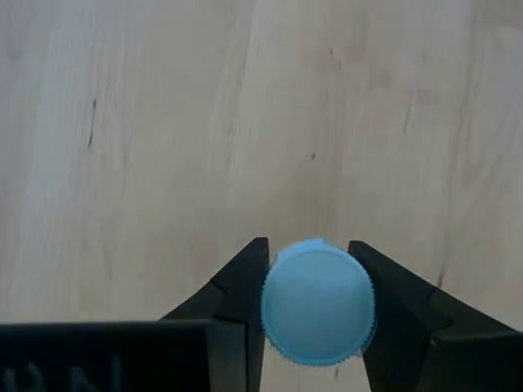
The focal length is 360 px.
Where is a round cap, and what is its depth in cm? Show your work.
Position in the image: (318, 291)
Endpoints: (318, 239), (318, 364)
Size in the image = 364 - 239 = 125 px
True size ≈ 2.8 cm
Depth = focal length · true size / size in the image = 360 · 2.8 / 125 = 8.1 cm
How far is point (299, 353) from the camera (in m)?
0.078
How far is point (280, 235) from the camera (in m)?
0.160
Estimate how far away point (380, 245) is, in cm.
15.8
